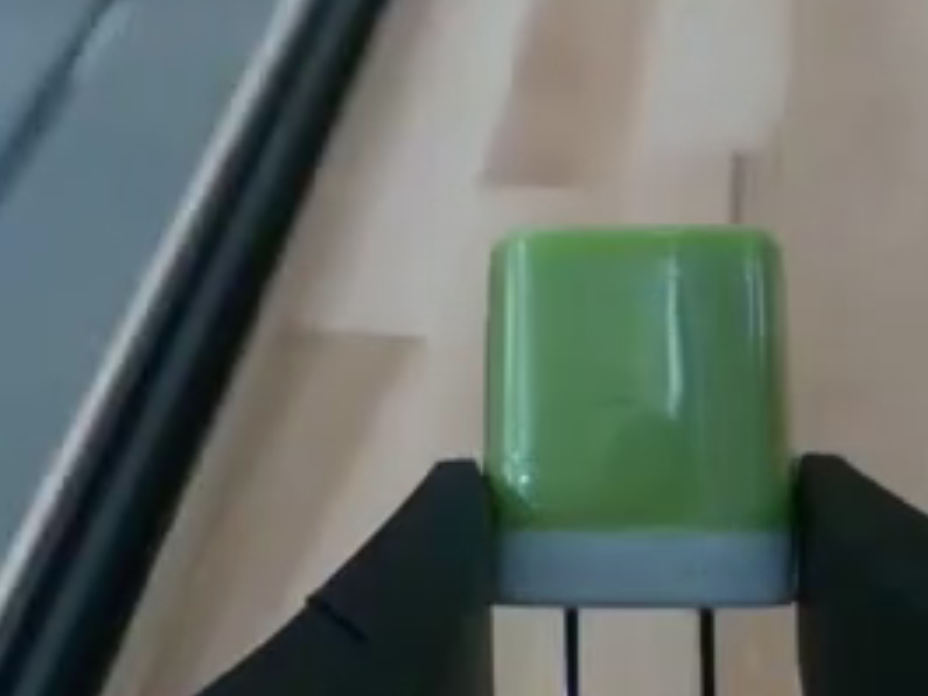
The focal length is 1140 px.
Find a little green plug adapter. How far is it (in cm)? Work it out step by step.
Position in the image: (635, 421)
Endpoints: (628, 227), (642, 601)
Size in pixels = √((642 - 628)² + (601 - 227)²) = 374 px
Physical size ≈ 3.0 cm
Distance = focal length · physical size / size in pixels = 1140 · 3.0 / 374 = 9.1 cm
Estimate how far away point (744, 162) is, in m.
0.32
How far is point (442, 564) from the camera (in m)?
0.08
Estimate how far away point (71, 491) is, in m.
0.26
